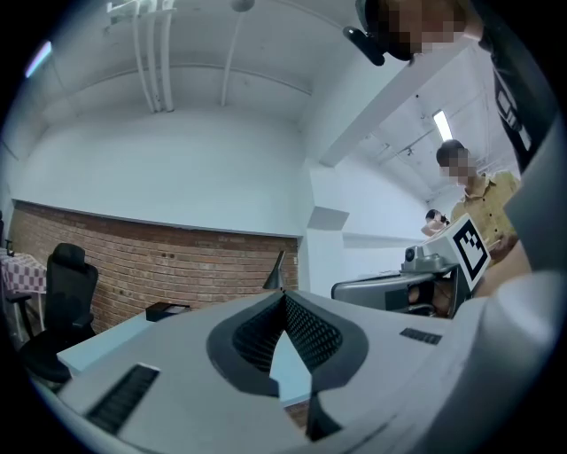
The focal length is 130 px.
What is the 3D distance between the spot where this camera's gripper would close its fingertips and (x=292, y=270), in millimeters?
1085

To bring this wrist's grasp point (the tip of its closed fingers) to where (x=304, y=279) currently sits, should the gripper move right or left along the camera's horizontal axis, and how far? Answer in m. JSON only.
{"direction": "right", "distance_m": 0.158}

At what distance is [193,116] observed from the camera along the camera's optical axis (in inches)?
42.02

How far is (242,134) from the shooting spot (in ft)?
4.033

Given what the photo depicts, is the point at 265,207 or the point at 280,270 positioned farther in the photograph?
the point at 265,207

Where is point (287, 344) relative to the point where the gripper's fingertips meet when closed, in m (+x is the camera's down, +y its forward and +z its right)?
(0.520, 0.401, 0.009)

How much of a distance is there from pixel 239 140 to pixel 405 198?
11.958 feet

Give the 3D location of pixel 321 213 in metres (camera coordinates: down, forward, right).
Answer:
(-0.095, 1.061, 0.303)

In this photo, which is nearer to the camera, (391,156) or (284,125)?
(284,125)

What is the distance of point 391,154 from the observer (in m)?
2.031

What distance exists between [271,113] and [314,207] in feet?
5.141

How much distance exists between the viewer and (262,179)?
3.776 ft

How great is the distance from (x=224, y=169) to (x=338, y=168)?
146.5 centimetres

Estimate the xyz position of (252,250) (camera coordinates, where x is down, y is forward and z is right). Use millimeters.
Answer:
(210, 1059, -261)

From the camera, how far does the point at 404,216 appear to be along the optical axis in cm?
217.2

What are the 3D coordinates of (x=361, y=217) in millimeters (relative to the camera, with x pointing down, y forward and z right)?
(-89, 1519, 955)

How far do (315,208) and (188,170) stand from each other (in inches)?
42.65

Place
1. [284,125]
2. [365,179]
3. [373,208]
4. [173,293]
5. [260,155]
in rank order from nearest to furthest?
[173,293] → [260,155] → [284,125] → [373,208] → [365,179]

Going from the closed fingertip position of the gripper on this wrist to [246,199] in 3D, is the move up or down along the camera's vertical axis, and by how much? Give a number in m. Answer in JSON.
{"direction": "up", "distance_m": 0.253}

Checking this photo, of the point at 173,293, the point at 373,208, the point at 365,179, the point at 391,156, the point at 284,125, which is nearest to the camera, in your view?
the point at 173,293

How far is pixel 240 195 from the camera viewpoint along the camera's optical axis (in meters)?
1.024

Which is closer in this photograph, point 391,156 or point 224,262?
point 224,262

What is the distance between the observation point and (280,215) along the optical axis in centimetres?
110.8

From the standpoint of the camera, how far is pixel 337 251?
1135mm

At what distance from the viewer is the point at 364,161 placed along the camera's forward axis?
2.123 m

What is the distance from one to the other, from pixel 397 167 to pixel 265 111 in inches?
115.32

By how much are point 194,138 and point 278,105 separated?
1176 mm
